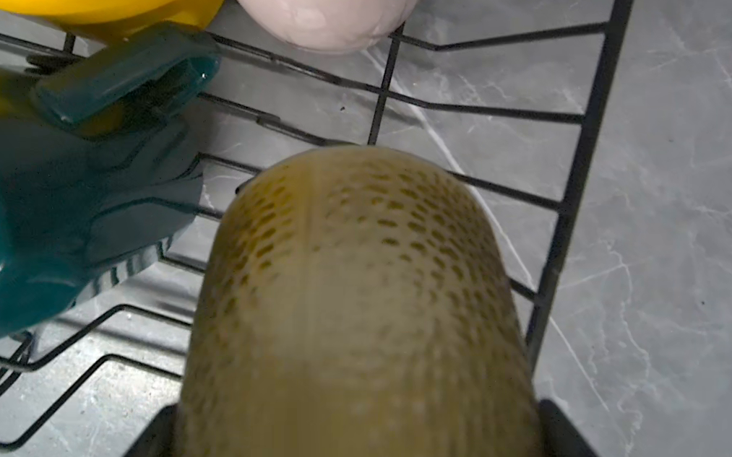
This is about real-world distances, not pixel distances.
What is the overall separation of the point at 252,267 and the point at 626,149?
0.762 feet

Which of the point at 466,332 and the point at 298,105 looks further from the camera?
the point at 298,105

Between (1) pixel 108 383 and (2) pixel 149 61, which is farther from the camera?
(1) pixel 108 383

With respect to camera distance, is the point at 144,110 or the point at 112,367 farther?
the point at 112,367

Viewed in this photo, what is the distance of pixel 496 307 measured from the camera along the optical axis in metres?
0.085

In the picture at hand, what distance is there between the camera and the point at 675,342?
0.899 ft

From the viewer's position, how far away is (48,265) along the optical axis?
129 millimetres

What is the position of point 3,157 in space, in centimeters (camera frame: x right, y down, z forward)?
(-8.9, -1.7, 11.6)

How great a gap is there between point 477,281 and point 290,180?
38 millimetres

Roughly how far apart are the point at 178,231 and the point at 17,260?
9.5 cm

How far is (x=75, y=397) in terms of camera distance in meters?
0.270

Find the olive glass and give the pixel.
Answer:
(347,318)

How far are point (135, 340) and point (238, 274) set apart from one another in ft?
0.688

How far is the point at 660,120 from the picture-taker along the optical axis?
9.85 inches

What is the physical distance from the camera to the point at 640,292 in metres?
0.268

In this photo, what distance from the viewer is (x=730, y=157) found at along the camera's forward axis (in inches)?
10.04

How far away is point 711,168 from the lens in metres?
0.256

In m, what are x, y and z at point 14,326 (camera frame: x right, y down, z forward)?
(-0.095, 0.024, 0.134)
